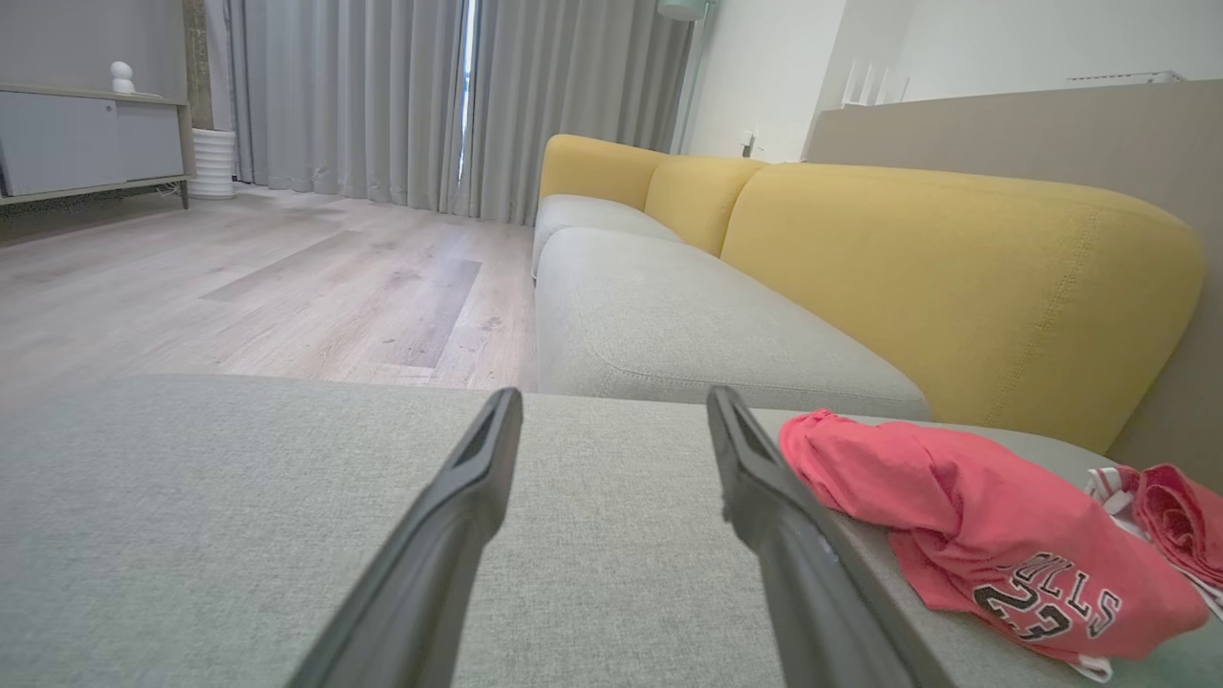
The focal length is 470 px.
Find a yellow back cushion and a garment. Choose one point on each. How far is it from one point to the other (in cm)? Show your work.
Yellow back cushion: at (1013, 285), depth ≈ 65.7 cm
Garment: at (1017, 555), depth ≈ 21.6 cm
Difference across the image ≈ 43.7 cm
Depth difference = 65.7 - 21.6 = 44.1 cm
Straight-line distance = √(difference across the image² + depth difference²) = √(43.7² + 44.1²) = 62.1 cm
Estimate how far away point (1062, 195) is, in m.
0.647
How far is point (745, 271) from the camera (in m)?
1.450
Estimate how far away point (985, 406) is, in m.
0.690
